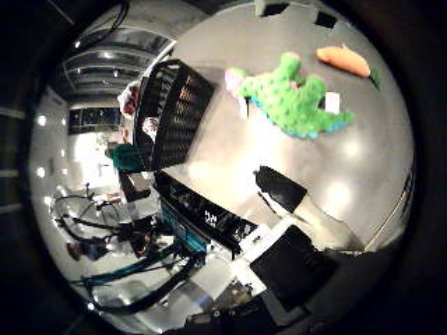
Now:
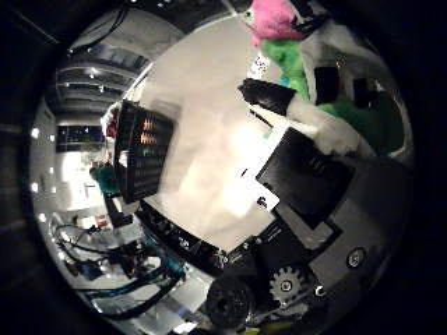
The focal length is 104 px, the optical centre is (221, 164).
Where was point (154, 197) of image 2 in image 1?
[180, 167]
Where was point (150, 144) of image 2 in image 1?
[187, 103]
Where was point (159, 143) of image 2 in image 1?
[197, 104]
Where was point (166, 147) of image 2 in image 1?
[203, 110]
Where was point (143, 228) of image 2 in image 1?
[161, 202]
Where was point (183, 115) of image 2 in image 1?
[226, 76]
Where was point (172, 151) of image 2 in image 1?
[208, 116]
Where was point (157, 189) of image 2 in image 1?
[185, 157]
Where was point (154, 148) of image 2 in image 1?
[190, 109]
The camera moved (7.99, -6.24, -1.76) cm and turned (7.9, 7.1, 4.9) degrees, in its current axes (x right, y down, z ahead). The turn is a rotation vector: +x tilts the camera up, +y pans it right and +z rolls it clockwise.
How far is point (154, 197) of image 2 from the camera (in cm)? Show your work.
Match in image 1: (180, 167)
Lens distortion: too large to triangulate
Depth ≈ 42.5 cm
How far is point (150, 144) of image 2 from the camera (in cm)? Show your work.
Match in image 1: (187, 103)
Lens distortion: too large to triangulate
Depth ≈ 27.6 cm
